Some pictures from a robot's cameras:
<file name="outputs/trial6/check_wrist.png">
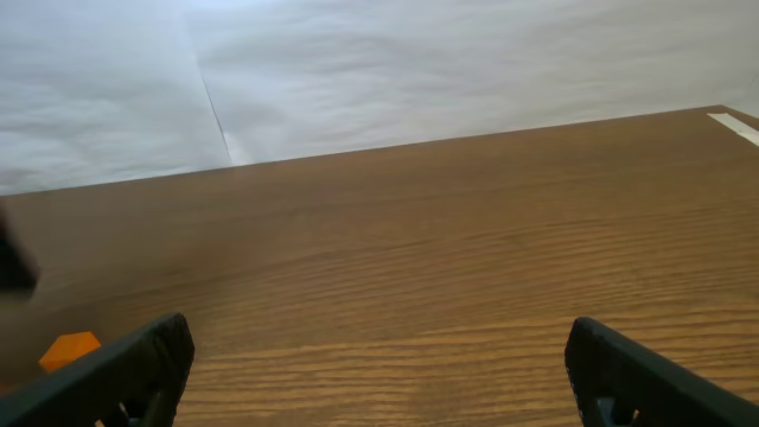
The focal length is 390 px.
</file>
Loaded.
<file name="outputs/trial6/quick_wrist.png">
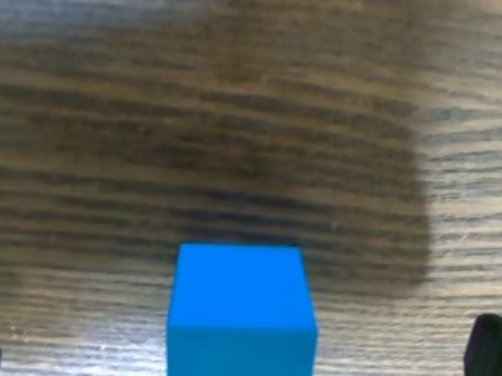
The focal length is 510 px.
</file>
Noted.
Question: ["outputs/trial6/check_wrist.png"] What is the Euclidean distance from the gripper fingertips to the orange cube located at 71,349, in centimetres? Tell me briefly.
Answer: About 32.6 centimeters straight-line.

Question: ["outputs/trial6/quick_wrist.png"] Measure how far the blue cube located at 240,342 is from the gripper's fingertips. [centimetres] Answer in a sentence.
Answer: That's about 1.6 centimeters.

